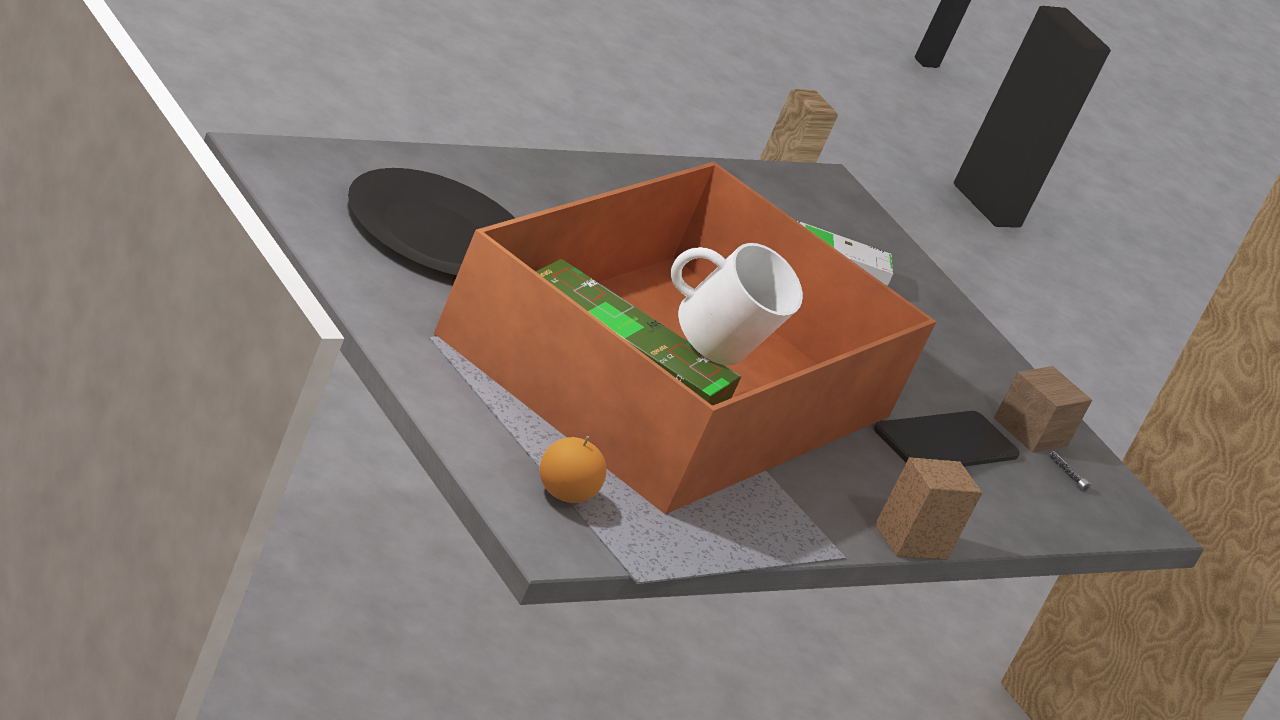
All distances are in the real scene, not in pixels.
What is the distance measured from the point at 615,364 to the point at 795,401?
0.641 ft

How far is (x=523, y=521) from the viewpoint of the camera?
2789mm

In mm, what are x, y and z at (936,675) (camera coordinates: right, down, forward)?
(425, 452, 4498)

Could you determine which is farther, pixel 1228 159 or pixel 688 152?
pixel 1228 159

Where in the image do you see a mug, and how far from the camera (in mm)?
(736, 301), 2940 mm

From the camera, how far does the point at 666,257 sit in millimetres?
3293

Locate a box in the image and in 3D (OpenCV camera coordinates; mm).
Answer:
(928, 508), at (271, 140, 2954)

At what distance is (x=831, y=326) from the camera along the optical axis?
3.210 m

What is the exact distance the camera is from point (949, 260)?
5.664 m

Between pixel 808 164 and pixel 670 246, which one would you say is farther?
pixel 808 164

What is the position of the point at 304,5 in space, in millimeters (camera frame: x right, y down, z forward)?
(-593, -627, 5549)

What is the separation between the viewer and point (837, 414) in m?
3.079

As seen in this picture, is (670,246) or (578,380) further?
(670,246)

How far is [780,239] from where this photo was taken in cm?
322.3

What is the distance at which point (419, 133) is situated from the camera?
5304mm

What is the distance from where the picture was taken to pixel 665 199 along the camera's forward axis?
3.208 metres

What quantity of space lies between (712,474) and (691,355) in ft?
0.443

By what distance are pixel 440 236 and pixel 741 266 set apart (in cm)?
33.7

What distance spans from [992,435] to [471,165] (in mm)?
617
